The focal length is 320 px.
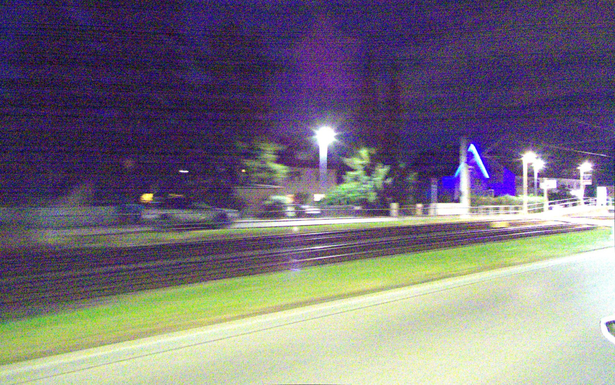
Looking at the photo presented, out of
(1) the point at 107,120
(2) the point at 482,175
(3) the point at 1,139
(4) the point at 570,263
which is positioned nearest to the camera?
(4) the point at 570,263

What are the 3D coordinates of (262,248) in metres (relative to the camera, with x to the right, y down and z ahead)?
(-1.54, 1.67, 10.19)

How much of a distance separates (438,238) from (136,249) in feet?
33.5

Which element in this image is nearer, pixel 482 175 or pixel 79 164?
pixel 79 164

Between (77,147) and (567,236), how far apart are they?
2253 centimetres

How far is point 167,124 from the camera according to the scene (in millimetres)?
20606

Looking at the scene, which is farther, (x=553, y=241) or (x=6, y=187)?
(x=6, y=187)

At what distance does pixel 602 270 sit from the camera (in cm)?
616

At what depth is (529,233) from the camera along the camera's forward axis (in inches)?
475

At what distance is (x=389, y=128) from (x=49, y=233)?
81.6 ft

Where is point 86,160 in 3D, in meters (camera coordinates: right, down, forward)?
(-12.16, -1.77, 17.14)

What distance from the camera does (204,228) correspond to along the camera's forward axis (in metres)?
13.6

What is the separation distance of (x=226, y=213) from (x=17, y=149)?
10.9 meters

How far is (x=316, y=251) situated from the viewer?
9.59 meters

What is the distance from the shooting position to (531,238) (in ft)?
33.5

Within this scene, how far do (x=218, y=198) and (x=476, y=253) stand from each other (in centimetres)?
1609

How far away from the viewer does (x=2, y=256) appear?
31.5 feet

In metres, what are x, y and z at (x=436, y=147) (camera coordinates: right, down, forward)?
(26.11, -9.49, 65.25)

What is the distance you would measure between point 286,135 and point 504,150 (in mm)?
54030

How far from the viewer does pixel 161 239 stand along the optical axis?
39.1ft

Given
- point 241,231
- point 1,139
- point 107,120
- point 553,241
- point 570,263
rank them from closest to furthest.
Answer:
point 570,263
point 553,241
point 241,231
point 1,139
point 107,120

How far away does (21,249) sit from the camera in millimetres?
10053
